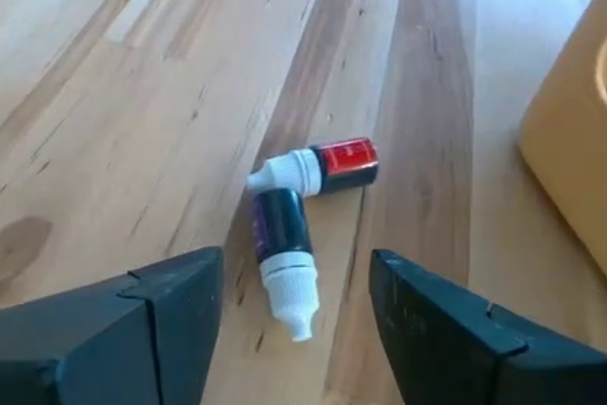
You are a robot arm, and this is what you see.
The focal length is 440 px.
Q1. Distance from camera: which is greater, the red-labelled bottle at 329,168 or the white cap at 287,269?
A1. The more distant is the red-labelled bottle.

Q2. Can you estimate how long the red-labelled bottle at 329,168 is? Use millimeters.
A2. Best guess, 49mm.

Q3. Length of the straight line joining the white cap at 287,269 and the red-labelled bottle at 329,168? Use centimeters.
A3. Best guess: 4.3cm.

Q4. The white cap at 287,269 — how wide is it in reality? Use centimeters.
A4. About 1.5cm.

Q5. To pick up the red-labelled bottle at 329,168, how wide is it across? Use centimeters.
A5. 1.7cm or so.

